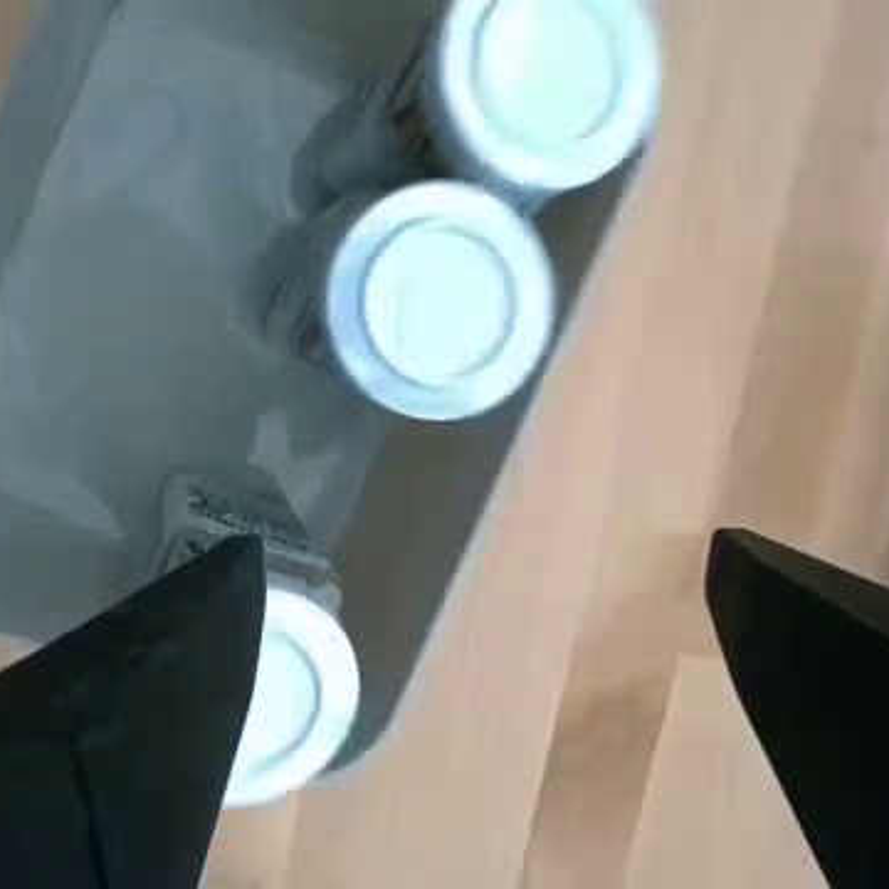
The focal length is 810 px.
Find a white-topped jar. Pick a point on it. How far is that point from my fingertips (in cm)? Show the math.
Where the fingertips would meet: pixel (480, 583), depth ≈ 10.9 cm
White-topped jar: pixel (413, 304), depth ≈ 14.9 cm
Ahead = object depth - fingertip depth = 14.9 - 10.9 = 4.0 cm
Right of the fingertips ≈ -0.8 cm
Down from the fingertips ≈ -4.5 cm
Total distance = sqrt(ahead^2 + right^2 + down^2) = sqrt(4.0^2 + (-0.8)^2 + (-4.5)^2) = 6.1 cm
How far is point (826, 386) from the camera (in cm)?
31.4
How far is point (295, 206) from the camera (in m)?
0.25
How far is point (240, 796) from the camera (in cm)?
15.5
